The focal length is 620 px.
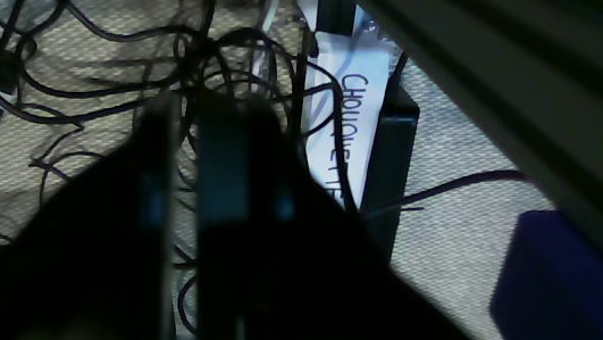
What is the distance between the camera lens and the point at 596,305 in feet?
0.559

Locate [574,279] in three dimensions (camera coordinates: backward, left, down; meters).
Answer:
(-0.179, -0.072, 0.029)

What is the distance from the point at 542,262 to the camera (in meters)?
0.187

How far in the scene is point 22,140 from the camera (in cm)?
62.2

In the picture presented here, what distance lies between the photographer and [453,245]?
0.824m

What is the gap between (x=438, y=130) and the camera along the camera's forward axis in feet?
2.331

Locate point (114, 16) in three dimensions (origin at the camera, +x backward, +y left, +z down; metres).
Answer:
(-0.574, 0.181, -0.147)

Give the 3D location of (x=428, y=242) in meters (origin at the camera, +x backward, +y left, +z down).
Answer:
(-0.816, -0.156, 0.093)

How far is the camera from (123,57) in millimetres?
591

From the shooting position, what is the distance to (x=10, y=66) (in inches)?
22.39

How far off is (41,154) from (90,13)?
0.167 m

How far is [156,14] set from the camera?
579 mm

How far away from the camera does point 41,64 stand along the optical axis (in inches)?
22.94
